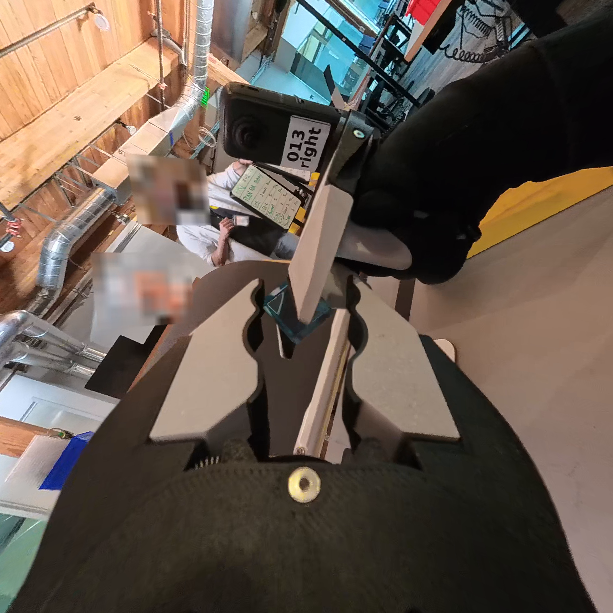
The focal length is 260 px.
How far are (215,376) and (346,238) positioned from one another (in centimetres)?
8.7

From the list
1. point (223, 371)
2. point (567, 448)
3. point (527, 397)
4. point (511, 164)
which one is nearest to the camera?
point (223, 371)

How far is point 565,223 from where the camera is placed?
31.2cm

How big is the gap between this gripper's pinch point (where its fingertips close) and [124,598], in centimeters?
13.1

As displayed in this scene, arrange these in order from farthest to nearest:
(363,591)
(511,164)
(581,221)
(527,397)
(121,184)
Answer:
(121,184), (581,221), (527,397), (511,164), (363,591)

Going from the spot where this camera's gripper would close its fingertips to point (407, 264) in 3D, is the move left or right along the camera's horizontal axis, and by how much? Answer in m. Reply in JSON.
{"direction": "right", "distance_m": 0.052}

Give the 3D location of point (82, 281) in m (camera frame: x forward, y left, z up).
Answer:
(3.681, 3.210, 0.363)

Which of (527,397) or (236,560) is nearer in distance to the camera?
(236,560)

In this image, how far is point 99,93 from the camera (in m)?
2.913

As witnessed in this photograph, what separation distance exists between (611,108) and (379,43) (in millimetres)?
5174

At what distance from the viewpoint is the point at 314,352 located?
13.36 inches

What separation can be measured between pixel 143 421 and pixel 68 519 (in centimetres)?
2.0

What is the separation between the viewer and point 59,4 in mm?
2286

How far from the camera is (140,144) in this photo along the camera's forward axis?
316.5cm

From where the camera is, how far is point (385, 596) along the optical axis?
3.7 centimetres

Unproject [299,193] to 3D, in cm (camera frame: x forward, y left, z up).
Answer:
(153.6, 3.9, 67.6)

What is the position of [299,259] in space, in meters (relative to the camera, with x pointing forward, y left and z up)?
(0.115, 0.003, 0.021)

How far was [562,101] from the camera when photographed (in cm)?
14.9

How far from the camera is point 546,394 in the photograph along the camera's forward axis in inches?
10.08

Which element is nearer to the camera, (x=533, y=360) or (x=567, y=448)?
(x=567, y=448)

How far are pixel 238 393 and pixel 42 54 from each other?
403.9 cm

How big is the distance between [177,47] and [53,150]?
230.9 cm

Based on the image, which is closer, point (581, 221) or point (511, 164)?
point (511, 164)

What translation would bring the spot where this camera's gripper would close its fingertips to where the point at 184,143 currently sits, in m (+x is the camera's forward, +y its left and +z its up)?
(4.731, 2.318, 3.085)

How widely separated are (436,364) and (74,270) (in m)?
4.836

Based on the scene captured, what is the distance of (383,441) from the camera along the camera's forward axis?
0.065 m

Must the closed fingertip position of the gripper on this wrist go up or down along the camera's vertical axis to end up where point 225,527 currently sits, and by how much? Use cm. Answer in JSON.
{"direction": "down", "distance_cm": 5.3}
